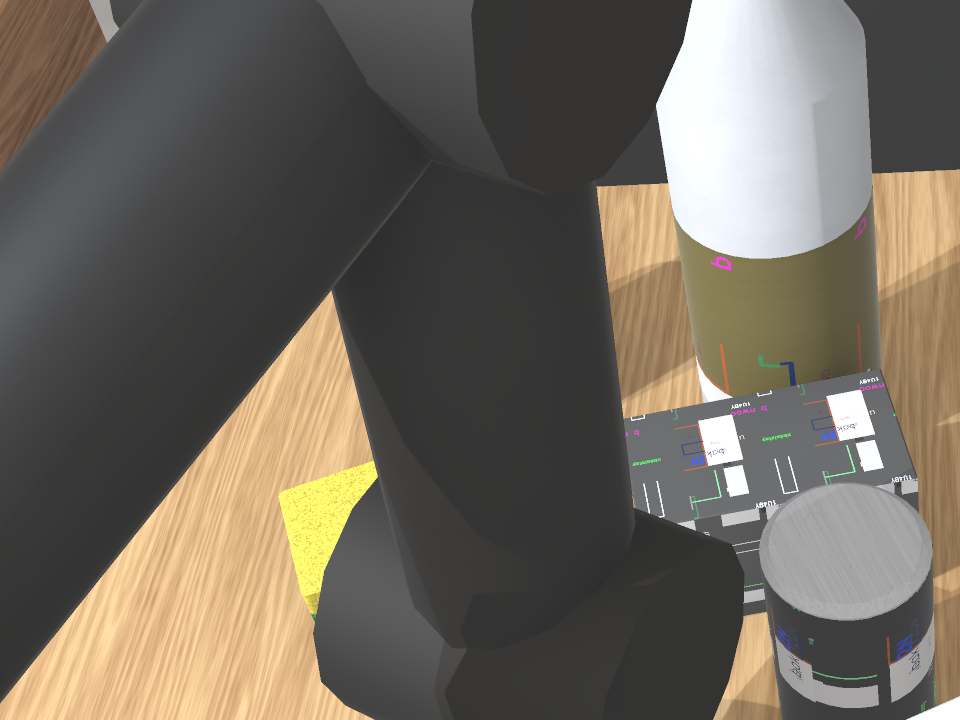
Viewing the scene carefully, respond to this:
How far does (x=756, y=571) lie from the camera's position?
2.548 feet

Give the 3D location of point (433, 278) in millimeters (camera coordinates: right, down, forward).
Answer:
(-12, -21, 444)

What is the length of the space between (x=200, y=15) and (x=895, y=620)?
0.389 meters

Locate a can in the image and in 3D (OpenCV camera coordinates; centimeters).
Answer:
(850,605), at (13.9, 9.2, 64.9)

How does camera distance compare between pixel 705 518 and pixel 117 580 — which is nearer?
pixel 705 518

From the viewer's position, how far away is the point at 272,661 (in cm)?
83.7

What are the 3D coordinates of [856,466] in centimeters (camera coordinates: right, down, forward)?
(16.3, 4.6, 74.9)

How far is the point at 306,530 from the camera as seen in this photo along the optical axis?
856mm

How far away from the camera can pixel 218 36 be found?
383mm

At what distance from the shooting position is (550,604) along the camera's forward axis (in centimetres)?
52.8

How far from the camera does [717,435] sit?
77.6 centimetres

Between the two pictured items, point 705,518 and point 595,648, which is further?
point 705,518

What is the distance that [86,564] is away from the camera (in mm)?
393

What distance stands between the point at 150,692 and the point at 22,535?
1.585 feet

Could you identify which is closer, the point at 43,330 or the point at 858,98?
the point at 43,330

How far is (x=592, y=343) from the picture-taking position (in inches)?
19.05

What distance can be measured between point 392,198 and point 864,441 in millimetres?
403

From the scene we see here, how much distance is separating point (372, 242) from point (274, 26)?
7.7 centimetres
